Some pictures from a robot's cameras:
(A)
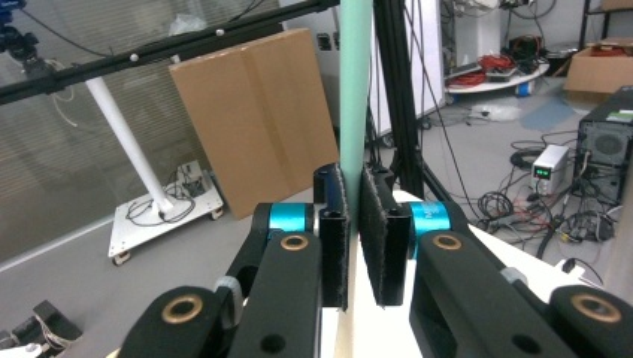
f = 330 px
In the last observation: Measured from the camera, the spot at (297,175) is 6.7 feet away.
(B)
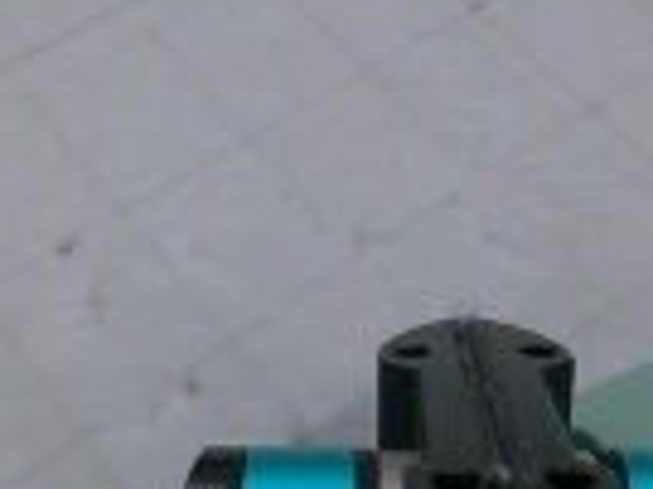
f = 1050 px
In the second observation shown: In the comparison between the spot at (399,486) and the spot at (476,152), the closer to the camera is the spot at (399,486).
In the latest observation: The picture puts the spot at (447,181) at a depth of 0.4 feet.
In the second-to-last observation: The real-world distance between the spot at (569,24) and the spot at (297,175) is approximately 9.3 feet.
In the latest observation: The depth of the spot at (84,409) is 0.4 feet.
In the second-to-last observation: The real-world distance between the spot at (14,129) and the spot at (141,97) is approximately 2.3 feet.
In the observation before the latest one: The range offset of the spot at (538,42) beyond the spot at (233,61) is 4.0 feet.
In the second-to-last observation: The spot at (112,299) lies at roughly 5.0 feet from the camera.
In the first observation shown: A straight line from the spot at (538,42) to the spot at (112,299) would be 12.0 feet long.
